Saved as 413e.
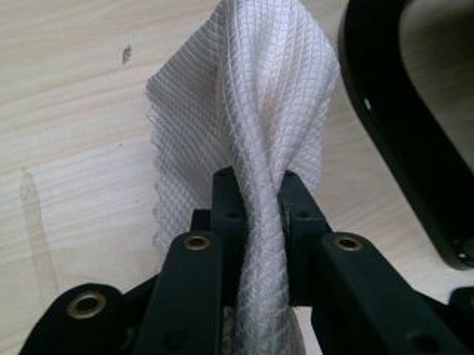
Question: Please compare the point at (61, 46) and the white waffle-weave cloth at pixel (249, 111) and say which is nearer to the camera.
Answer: the white waffle-weave cloth at pixel (249, 111)

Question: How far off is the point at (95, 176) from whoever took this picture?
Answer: 193 millimetres

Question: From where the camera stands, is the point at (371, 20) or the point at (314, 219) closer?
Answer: the point at (314, 219)

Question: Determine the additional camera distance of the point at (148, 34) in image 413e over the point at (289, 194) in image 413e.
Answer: 138 millimetres

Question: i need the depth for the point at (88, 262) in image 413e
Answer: 176 millimetres

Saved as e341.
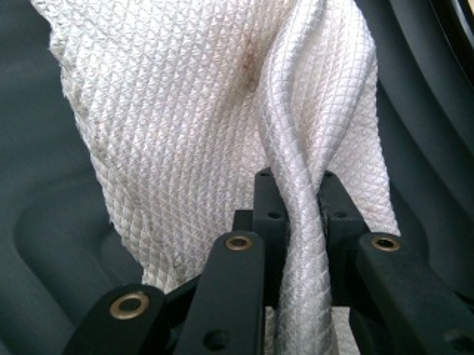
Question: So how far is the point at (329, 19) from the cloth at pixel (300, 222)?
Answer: 82 millimetres

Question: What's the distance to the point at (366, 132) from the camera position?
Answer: 128 millimetres

